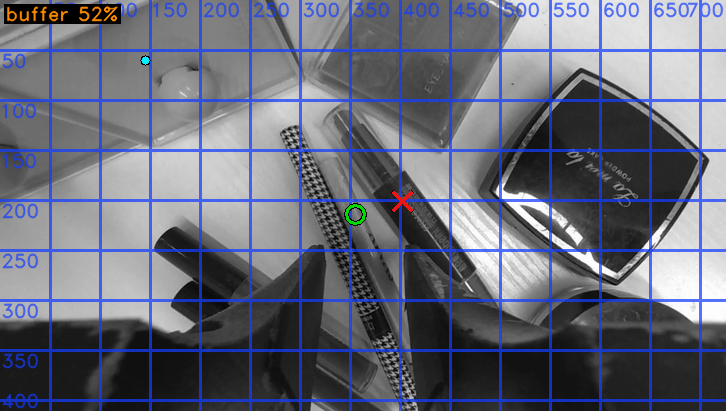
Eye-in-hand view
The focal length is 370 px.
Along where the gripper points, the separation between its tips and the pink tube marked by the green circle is 15 mm.
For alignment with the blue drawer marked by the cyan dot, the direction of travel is left.
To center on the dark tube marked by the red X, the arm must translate right.
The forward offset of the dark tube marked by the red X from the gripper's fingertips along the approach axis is 15 mm.
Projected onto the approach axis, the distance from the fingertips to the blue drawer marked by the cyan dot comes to 22 mm.
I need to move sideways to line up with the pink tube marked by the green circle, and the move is 3 mm to the left.
